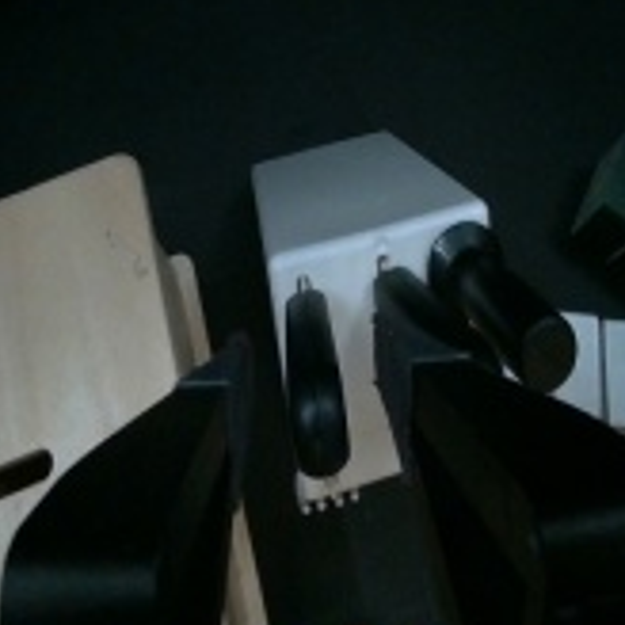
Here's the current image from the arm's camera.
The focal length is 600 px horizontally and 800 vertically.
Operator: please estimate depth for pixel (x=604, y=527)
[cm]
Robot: Roughly 7.4 centimeters from the viewpoint.
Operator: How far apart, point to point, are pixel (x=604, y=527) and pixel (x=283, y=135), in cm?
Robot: Around 27.5 centimeters.
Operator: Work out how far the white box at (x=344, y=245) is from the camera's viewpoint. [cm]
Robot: It's about 18.2 centimeters away.
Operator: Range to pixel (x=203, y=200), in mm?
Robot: 322 millimeters.
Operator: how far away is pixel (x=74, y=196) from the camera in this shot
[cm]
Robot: 20.9 centimeters, roughly.
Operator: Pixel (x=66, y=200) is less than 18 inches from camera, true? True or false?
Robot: true
